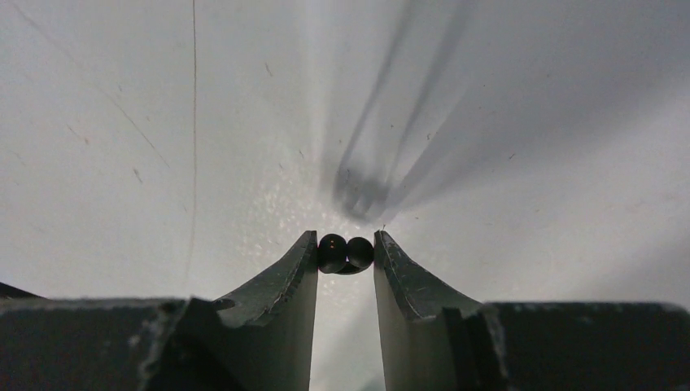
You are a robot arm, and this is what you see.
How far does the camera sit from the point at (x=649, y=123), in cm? 11.0 centimetres
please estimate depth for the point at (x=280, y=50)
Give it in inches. 4.7 inches
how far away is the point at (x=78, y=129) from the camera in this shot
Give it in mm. 160 millimetres
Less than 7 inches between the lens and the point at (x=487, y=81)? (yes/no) yes
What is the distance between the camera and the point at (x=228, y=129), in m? 0.144 metres
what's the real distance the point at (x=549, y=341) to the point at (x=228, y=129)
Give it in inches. 5.4 inches
